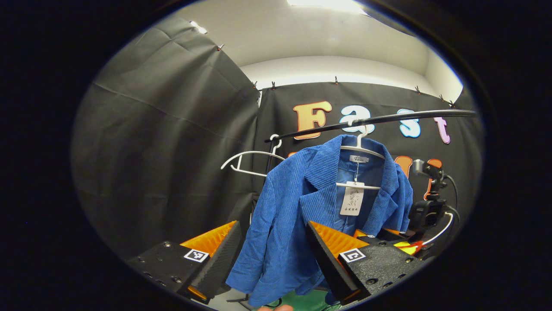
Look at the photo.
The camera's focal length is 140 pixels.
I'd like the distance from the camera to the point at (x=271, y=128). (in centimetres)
Approx. 99.6 centimetres.
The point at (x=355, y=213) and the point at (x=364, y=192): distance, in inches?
Approx. 2.4 inches.
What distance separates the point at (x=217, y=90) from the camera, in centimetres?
Approx. 68.3 centimetres.
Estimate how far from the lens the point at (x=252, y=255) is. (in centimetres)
Approx. 22.8 centimetres.
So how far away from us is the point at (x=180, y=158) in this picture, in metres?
Approx. 0.498 metres.
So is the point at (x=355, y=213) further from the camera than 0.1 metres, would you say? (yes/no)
Yes.
